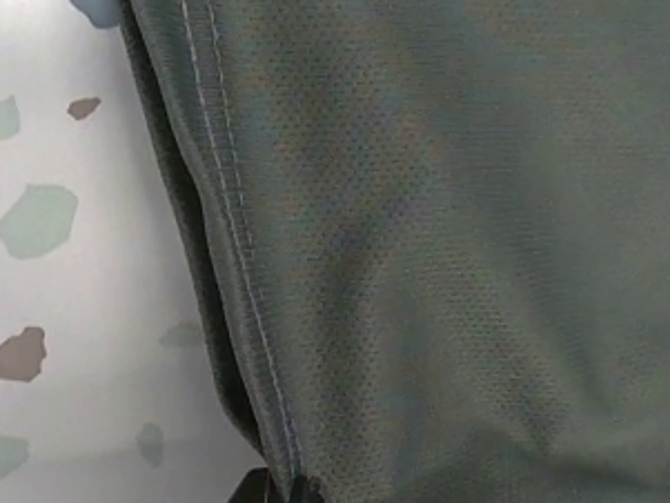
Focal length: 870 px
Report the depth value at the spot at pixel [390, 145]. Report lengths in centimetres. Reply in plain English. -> The spot at pixel [390, 145] appears at a camera distance of 15 cm.
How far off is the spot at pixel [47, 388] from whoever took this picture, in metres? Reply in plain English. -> The spot at pixel [47, 388] is at a depth of 0.15 m.
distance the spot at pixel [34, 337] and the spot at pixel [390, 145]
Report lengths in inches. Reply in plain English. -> The distance from the spot at pixel [34, 337] to the spot at pixel [390, 145] is 3 in.
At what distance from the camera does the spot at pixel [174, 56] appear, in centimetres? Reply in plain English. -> From the lens, the spot at pixel [174, 56] is about 14 cm away.
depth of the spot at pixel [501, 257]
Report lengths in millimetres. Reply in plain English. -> The distance between the lens and the spot at pixel [501, 257] is 164 mm.
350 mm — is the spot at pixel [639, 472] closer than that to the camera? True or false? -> True
